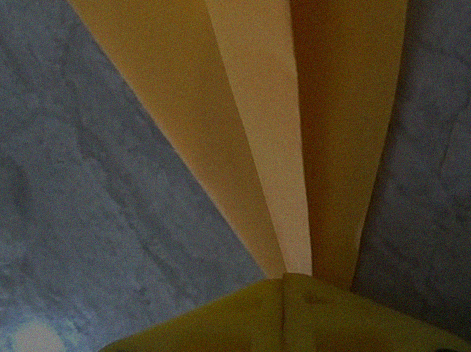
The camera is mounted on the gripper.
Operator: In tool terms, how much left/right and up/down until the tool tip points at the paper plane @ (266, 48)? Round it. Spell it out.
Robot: zero centimetres to the left, five centimetres up
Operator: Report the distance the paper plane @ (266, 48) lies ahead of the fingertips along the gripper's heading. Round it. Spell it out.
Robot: two centimetres
